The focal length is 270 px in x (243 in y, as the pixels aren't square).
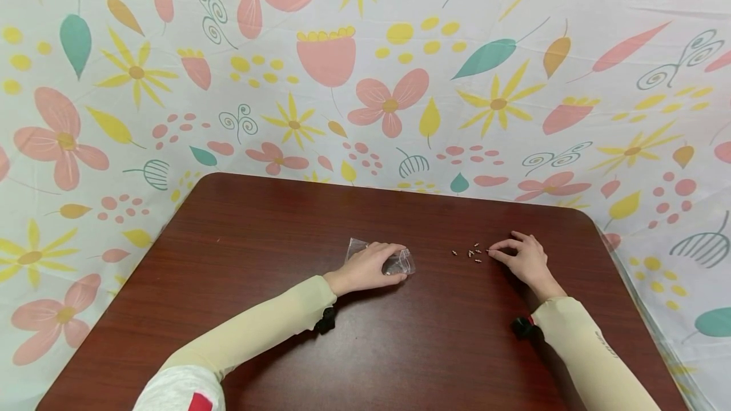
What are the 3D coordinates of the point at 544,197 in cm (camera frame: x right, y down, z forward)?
(45.7, -2.3, 65.6)

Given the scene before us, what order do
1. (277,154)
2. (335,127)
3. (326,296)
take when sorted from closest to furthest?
(326,296) → (335,127) → (277,154)

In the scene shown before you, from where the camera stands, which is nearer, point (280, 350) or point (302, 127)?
point (280, 350)

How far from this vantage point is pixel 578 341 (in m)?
0.396

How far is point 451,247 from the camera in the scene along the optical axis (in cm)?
60.0

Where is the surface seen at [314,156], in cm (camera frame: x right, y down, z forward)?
(-9.5, -12.6, 62.6)

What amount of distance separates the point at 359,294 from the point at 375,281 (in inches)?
2.68

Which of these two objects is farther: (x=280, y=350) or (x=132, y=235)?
(x=132, y=235)

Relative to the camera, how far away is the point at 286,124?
0.536m

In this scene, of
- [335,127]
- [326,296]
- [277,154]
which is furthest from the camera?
[277,154]

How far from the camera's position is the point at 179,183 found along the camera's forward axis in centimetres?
66.6

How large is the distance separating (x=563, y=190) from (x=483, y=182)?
7.35 inches

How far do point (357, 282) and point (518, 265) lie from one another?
0.309 metres

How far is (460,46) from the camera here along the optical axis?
379 mm

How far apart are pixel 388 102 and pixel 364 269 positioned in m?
0.327

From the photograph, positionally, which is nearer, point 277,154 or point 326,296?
point 326,296

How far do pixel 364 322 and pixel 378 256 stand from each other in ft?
0.446

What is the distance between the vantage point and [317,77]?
1.421 ft

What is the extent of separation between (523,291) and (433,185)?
31.2 cm

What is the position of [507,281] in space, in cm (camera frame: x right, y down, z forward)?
(31.4, 17.3, 56.0)

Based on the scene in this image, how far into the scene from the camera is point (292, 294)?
414mm

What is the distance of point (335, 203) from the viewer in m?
0.702

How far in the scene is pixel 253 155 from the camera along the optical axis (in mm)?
656
